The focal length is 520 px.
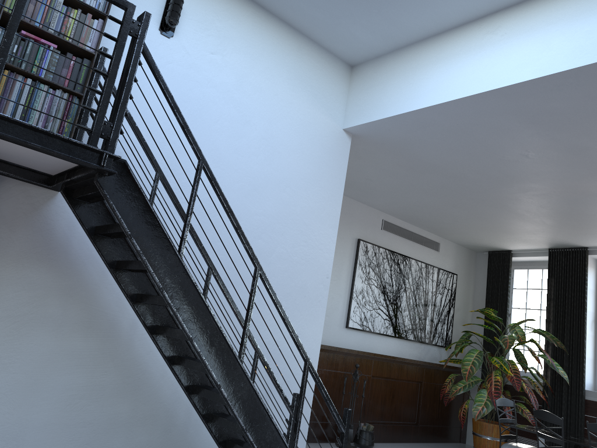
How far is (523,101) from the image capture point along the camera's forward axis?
159 inches

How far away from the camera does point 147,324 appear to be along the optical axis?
11.0 ft

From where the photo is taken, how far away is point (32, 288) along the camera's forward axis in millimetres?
3183

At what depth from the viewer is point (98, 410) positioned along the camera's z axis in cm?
338

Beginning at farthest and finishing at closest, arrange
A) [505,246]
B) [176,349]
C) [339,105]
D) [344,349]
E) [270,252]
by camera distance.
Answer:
[505,246] > [344,349] > [339,105] > [270,252] > [176,349]

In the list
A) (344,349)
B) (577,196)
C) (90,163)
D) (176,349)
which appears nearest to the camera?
(90,163)

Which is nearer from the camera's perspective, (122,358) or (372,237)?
(122,358)

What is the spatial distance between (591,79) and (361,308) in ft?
15.2

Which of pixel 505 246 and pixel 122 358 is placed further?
pixel 505 246

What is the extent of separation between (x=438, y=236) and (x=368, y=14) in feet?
17.2

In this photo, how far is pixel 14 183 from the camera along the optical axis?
3165mm

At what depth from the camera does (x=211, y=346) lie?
3.01 metres

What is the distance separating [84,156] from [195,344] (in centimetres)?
119

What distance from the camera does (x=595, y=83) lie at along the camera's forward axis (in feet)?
11.9

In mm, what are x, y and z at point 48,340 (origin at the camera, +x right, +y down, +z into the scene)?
(-1556, 853, 3217)

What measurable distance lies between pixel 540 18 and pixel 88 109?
321cm

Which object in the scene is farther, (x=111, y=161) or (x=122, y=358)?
(x=122, y=358)

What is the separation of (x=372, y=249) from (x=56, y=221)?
16.8 feet

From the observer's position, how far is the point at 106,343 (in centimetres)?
345

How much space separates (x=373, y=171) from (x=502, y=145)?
65.9 inches

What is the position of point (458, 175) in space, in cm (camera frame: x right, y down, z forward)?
(181, -32, 585)

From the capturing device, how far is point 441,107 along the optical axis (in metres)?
4.36

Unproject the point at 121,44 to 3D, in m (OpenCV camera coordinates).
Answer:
(-0.93, -0.84, 2.71)
